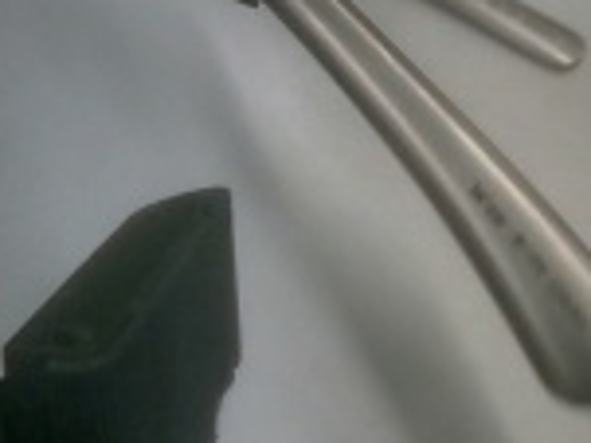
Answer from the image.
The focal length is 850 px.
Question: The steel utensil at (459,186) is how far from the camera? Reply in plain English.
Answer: The range from the camera to the steel utensil at (459,186) is 0.136 meters.

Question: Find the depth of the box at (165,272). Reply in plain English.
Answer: I don't see any box in this image.

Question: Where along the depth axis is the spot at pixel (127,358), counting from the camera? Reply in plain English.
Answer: The spot at pixel (127,358) sits 0.073 meters from the camera.

